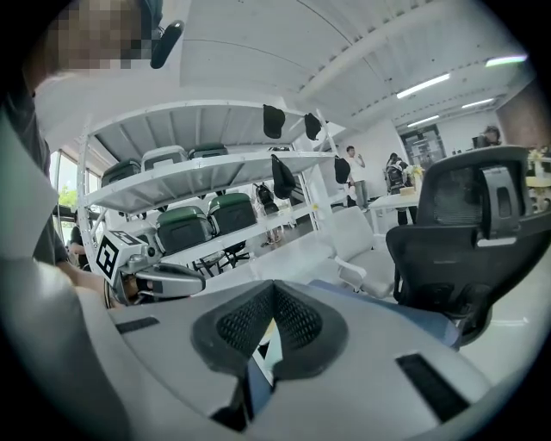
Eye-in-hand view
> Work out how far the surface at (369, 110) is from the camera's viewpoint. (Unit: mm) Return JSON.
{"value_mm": 2349}
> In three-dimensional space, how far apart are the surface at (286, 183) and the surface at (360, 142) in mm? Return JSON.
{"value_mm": 4447}
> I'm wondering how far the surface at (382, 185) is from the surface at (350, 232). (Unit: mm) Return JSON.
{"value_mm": 3764}
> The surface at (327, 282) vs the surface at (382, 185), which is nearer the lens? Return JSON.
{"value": "surface at (327, 282)"}
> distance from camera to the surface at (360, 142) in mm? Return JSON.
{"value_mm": 3496}
